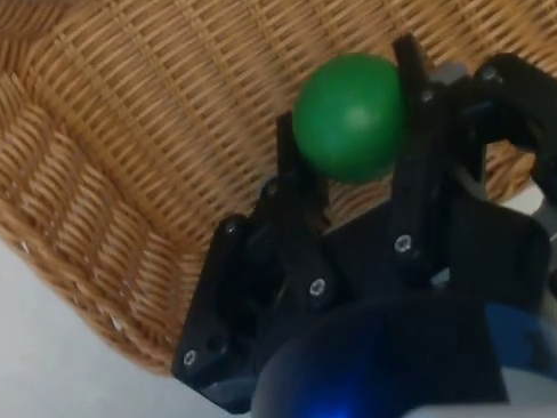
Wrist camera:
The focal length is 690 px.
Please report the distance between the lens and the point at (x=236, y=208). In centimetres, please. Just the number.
34
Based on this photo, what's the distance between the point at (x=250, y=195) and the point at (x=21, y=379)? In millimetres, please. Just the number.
176
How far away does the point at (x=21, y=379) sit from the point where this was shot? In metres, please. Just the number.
0.39
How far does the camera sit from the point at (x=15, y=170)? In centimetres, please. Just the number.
29
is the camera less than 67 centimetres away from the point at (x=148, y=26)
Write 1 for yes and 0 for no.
1
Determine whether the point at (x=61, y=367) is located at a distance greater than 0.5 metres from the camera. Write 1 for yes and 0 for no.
0
